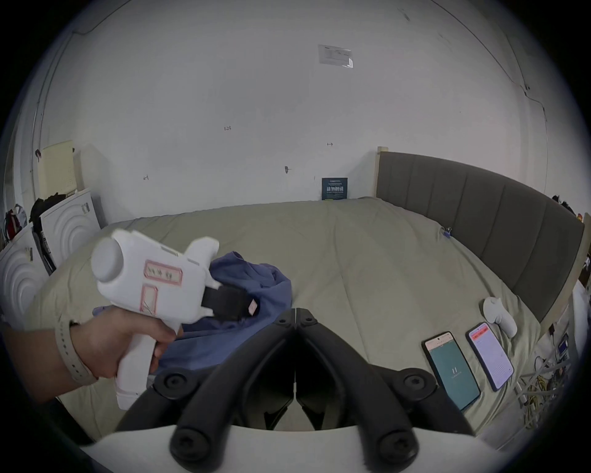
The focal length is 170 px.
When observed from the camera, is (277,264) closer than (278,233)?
Yes

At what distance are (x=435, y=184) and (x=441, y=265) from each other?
37.2 cm

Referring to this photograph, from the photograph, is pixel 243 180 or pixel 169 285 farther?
pixel 243 180

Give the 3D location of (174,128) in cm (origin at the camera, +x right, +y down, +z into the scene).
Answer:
(-75.1, -67.2, 77.6)

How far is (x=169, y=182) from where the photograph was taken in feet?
3.019

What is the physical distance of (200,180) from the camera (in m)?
0.953

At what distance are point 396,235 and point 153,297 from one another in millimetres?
643

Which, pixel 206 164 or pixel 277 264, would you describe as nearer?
pixel 277 264

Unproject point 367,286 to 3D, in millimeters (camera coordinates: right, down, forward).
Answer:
(162, 112, 362)

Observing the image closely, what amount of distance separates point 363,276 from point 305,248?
189mm

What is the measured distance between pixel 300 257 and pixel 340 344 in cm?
40.5

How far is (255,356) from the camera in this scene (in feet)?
0.198

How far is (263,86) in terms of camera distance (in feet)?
2.468

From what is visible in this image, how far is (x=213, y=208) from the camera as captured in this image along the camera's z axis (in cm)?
94.9

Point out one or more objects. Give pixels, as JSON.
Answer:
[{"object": "shirt", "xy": [256, 288]}]

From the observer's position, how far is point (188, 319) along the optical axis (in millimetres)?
136

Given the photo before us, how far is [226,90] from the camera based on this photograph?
73.0 centimetres

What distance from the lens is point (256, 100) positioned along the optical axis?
2.591 ft
